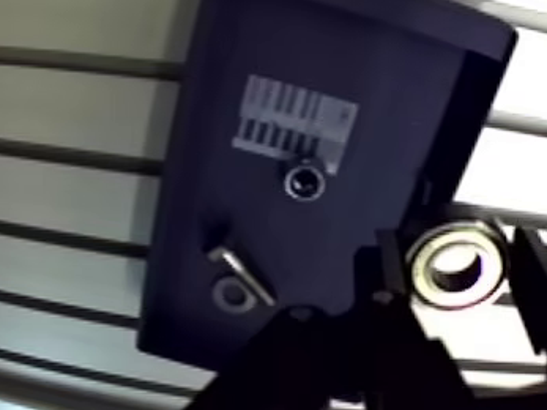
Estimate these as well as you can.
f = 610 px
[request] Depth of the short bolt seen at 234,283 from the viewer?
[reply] 12.2 inches.
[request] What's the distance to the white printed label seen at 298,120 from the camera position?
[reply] 10.7 inches.
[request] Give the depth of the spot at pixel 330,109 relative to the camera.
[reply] 10.5 inches.
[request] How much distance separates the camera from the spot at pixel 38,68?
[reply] 11.0 inches.
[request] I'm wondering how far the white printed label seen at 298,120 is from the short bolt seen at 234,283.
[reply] 3.7 inches.
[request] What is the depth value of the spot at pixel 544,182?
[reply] 11.0 inches.
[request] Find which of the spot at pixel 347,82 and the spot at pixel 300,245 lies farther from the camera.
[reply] The spot at pixel 300,245.
